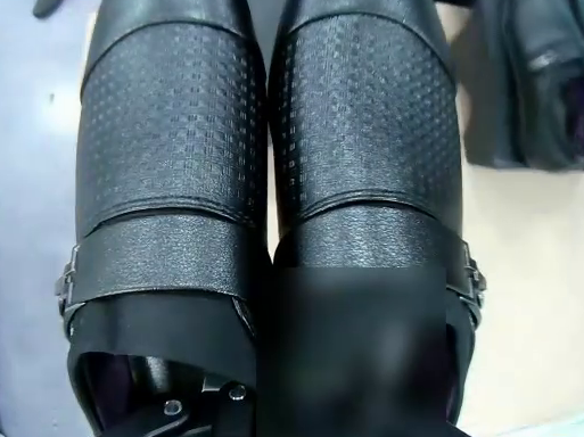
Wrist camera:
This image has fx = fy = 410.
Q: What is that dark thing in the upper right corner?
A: A black, leather-like item, partly in view
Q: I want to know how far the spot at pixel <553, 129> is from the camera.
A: Somewhere near 359 mm.
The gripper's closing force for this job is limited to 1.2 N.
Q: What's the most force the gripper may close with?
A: The gripper may close with at most 1.2 N of force.
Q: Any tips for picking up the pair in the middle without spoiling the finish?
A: Grip gently and avoid scratching the leather-look surface
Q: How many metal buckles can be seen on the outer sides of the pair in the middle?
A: Two
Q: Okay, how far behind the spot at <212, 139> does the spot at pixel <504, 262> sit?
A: It's 364 mm deeper.
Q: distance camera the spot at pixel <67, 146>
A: Depth: 1314 mm.
